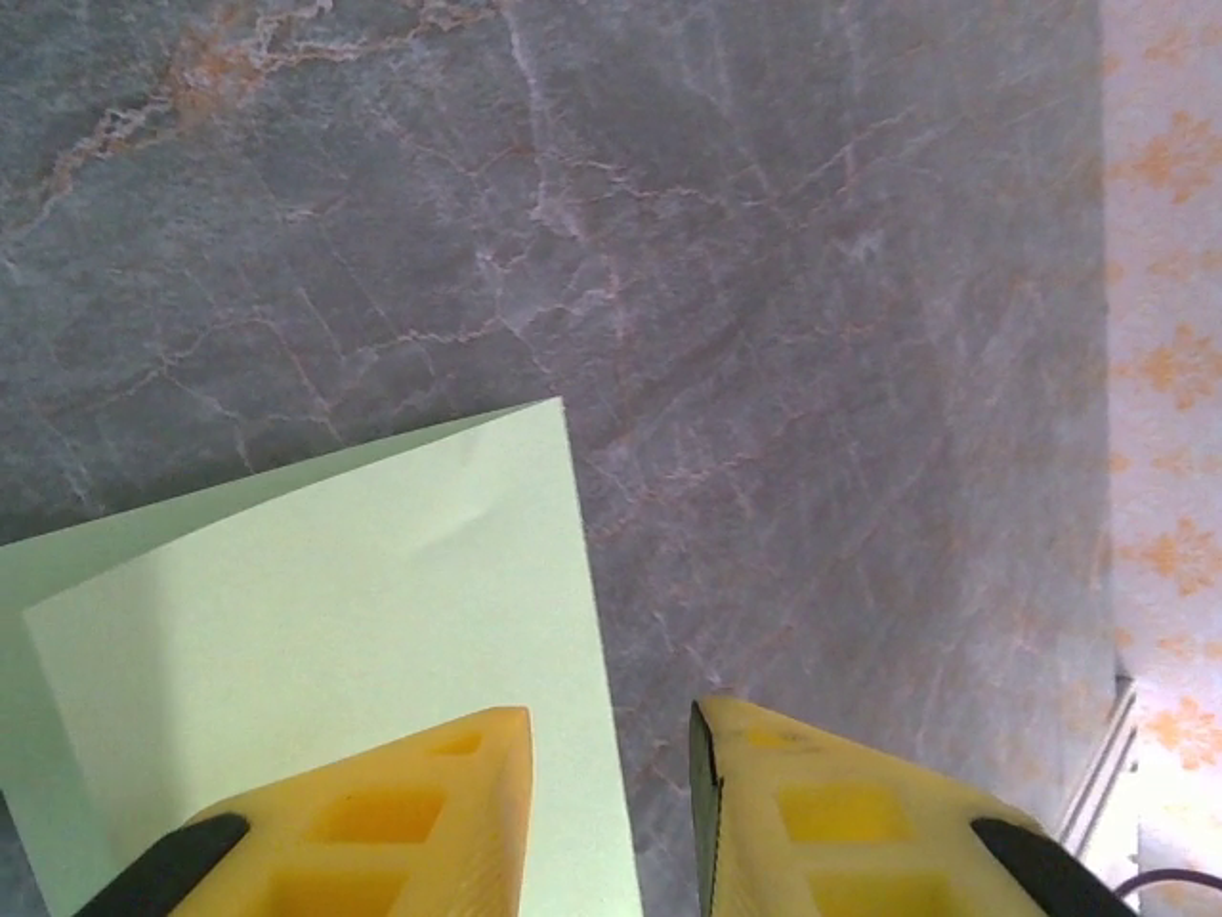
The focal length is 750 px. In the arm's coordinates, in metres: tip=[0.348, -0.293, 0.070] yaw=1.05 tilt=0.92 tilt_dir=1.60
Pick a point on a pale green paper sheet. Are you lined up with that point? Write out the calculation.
Pale green paper sheet: pixel (291, 619)
Where the gripper would land, going straight down: (392, 662)
Error right in the picture ≈ -0.018 m
Error up in the picture ≈ 0.011 m
Picture right, in the arm's axes = (cos(yaw), sin(yaw)) = (cos(1.05), sin(1.05)) = (0.498, 0.867)
Picture up, in the arm's axes = (-sin(yaw), cos(yaw)) = (-0.867, 0.498)
Move = error right × picture right + error up × picture up = -0.018 × (0.498, 0.867) + 0.011 × (-0.867, 0.498) = (-0.019, -0.010) m
Target = tip + move = (0.348, -0.293) + (-0.019, -0.010) = (0.329, -0.303) m
Length of the move = √((-0.019)² + (-0.010)²) = 0.021 m
Lined up (within 0.02 m)? 0.021 ≥ 0.02, so no
